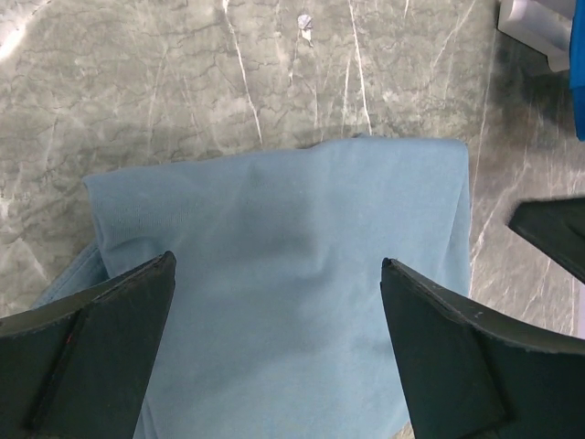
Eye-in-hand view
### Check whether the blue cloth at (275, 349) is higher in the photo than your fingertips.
No.

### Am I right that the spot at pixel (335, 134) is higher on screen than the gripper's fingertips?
Yes.

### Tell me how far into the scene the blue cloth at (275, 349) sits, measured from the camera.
The depth of the blue cloth at (275, 349) is 199 mm.

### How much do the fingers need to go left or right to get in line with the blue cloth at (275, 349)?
The horizontal offset in the image from the tool tip to the blue cloth at (275, 349) is 3 mm to the left.

